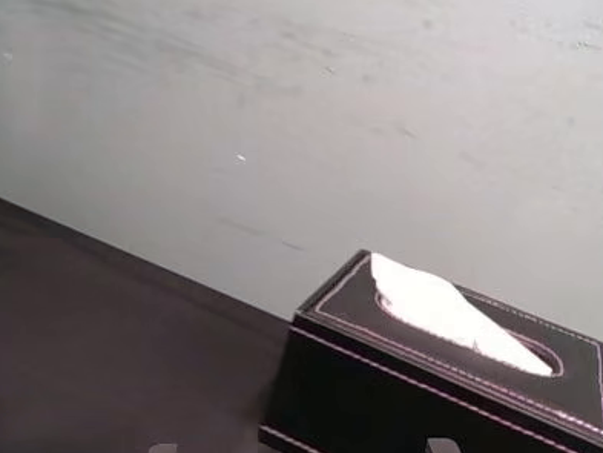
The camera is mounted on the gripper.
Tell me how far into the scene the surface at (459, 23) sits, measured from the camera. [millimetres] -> approximately 642 mm
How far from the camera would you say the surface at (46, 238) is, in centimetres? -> approximately 53.0 cm
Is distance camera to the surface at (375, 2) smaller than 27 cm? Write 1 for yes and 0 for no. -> 0
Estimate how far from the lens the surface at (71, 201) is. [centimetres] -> approximately 89.0 cm
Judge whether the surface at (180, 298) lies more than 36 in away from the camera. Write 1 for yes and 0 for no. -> 0
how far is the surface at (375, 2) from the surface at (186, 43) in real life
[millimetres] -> approximately 240 mm
